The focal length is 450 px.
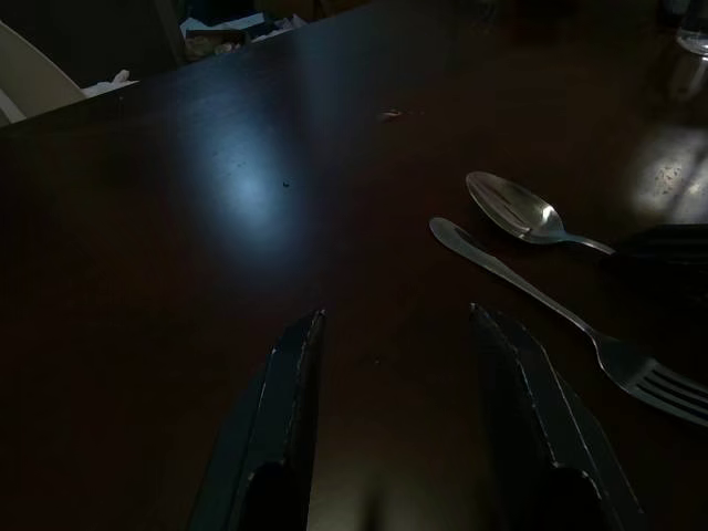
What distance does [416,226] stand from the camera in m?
0.285

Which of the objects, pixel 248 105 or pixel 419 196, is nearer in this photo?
pixel 419 196

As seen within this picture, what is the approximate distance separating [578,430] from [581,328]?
0.544ft

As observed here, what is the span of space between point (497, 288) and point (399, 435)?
0.322ft

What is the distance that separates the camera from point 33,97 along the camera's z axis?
868 mm

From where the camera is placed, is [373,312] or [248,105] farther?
[248,105]

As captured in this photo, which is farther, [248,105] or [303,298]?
[248,105]

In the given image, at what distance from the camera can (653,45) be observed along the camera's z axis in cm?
44.4

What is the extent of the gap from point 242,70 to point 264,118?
0.134 meters

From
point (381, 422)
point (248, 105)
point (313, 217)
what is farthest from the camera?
point (248, 105)

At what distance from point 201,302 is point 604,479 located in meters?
0.231

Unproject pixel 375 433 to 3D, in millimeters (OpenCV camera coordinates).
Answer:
(8, 72, 190)

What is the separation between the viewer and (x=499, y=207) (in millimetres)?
270

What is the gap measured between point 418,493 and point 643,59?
45.5 centimetres

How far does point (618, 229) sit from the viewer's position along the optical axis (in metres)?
0.263

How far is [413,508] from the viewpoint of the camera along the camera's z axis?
0.168m

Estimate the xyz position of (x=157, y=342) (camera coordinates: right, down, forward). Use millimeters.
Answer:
(-107, 42, 240)

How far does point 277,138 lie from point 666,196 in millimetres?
292

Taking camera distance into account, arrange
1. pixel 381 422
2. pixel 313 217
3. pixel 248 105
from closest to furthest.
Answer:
pixel 381 422, pixel 313 217, pixel 248 105

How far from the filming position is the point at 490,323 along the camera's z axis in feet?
0.314

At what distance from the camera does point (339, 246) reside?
280 millimetres

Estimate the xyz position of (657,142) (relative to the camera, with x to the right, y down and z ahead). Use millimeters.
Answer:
(217, -88, 323)

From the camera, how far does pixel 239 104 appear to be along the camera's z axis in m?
0.449
